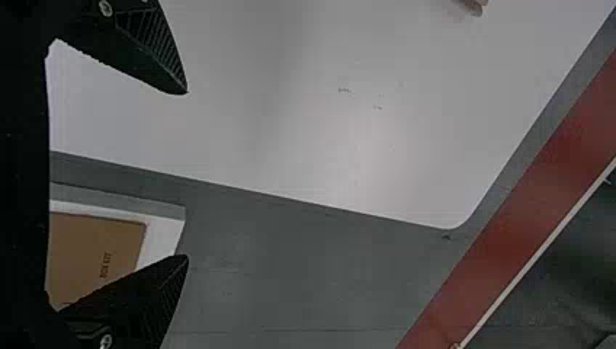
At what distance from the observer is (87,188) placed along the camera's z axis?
3.460 feet

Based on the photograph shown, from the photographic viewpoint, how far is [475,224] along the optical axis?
1.99 metres

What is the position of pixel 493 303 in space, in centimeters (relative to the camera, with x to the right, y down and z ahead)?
(151.6, 109.2, 262.7)

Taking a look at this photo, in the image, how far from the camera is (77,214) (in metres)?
0.99

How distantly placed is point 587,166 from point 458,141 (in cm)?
241.2

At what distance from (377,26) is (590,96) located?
7.054 ft

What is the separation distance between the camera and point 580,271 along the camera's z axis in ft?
9.79

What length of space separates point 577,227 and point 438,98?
2.98 m

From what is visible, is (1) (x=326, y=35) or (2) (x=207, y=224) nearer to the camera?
(1) (x=326, y=35)

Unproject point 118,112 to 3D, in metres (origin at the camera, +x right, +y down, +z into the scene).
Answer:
(-0.167, -0.052, 0.269)

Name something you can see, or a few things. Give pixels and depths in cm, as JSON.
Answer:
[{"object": "cardboard box", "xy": [95, 255], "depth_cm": 106.2}]

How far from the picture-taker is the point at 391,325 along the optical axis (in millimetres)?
2202

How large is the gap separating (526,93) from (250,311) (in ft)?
5.23

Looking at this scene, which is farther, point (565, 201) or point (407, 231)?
point (565, 201)

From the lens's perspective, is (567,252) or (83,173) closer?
(83,173)

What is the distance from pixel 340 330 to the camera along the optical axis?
2.02m

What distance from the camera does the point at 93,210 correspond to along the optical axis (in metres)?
1.00

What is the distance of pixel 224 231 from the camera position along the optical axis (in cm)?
133.5
